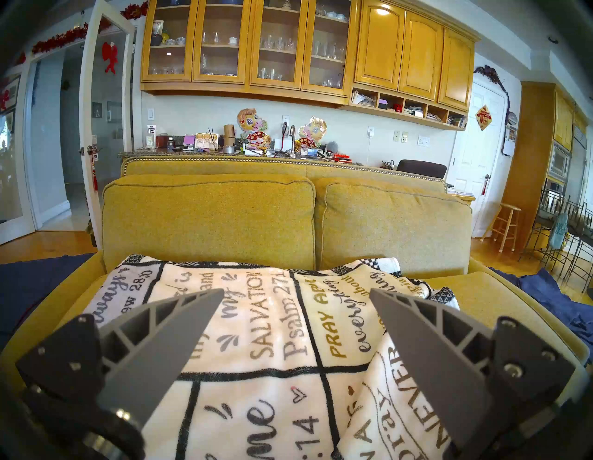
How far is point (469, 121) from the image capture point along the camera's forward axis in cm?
235.7

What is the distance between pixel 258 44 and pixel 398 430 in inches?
85.55

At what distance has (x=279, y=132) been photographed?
2137 mm

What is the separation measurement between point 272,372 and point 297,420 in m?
0.07

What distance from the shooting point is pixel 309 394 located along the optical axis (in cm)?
26.5

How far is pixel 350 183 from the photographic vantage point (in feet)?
2.43

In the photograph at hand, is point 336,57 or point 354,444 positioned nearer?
point 354,444

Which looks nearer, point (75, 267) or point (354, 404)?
point (354, 404)

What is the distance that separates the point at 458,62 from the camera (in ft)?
5.90

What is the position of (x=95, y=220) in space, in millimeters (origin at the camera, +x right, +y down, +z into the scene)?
(-1443, -71, 1408)

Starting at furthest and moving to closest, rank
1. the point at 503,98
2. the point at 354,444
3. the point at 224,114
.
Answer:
the point at 503,98 → the point at 224,114 → the point at 354,444

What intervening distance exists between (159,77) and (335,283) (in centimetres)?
202.3

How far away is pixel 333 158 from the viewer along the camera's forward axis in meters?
1.81

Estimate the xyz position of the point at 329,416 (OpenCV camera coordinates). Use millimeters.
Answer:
(39, 220, 239)

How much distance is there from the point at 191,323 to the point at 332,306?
378 millimetres

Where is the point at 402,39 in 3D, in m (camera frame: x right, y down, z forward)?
(0.936, -1.688, 1.673)

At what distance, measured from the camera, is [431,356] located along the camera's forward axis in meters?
0.07

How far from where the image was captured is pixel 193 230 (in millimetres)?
596

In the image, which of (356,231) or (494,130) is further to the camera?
(494,130)

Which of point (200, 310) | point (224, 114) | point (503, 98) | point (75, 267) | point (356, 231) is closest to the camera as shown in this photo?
point (200, 310)

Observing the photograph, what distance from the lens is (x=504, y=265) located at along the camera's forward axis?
7.478 feet

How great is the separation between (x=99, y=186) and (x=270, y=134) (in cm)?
150.4

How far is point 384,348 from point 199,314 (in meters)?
0.31
